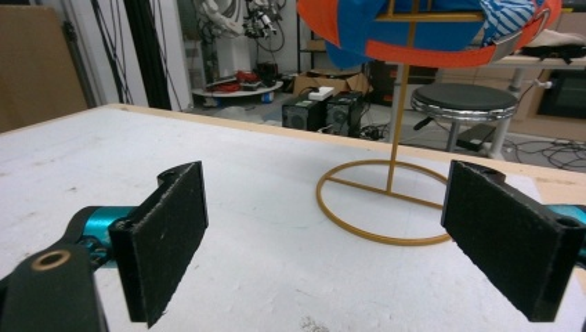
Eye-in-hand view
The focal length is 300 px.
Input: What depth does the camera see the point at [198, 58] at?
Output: The depth is 295.8 cm.
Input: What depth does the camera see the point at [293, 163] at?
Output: The depth is 40.2 cm.
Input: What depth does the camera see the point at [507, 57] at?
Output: The depth is 121.9 cm.
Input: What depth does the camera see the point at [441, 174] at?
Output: The depth is 35.6 cm.
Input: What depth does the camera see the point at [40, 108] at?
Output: The depth is 166.6 cm.
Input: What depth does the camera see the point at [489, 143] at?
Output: The depth is 193.8 cm.
